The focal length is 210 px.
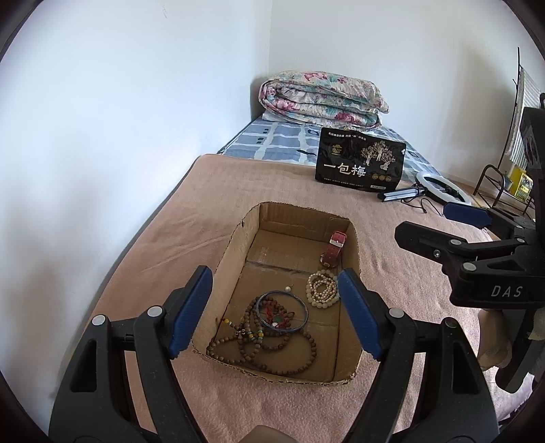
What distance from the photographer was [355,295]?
9.0 cm

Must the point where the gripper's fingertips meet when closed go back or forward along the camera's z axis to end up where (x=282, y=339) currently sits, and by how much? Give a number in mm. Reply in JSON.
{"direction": "forward", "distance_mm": 99}

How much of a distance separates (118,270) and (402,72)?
1953 millimetres

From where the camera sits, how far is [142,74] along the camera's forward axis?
0.284 meters

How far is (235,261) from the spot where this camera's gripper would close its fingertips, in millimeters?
176

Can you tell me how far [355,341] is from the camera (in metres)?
0.191

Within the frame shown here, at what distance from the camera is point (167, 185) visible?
46.8 cm

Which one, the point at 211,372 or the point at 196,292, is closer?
the point at 196,292

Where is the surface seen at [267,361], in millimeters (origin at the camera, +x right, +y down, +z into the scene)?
(-6, 174, 207)

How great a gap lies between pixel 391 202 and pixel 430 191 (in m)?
0.203

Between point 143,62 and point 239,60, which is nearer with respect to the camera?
point 143,62

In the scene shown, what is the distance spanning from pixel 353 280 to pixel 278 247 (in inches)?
10.12

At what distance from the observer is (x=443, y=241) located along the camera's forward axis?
0.090 m

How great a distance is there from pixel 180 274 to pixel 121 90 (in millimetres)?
339

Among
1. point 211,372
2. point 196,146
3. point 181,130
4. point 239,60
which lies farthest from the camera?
point 239,60

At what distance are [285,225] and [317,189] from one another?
198 mm

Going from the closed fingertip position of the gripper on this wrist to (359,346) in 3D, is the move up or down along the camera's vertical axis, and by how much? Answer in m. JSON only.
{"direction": "down", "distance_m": 0.104}

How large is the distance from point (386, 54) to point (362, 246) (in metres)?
1.619

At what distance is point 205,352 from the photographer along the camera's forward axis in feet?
0.642

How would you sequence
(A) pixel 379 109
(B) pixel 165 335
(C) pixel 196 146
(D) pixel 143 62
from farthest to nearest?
(A) pixel 379 109 > (C) pixel 196 146 > (D) pixel 143 62 > (B) pixel 165 335

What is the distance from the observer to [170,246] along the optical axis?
343 millimetres

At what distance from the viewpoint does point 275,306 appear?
26.4 centimetres

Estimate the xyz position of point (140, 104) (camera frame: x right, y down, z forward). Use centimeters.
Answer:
(-26.1, -21.7, 30.9)

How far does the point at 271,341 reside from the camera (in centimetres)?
22.6

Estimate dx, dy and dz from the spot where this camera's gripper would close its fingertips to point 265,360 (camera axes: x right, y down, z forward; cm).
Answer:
(-0.9, 13.9, 7.6)

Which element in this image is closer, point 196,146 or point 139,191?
point 139,191

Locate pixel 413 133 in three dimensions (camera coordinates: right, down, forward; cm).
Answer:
(119.6, -69.6, 140.3)
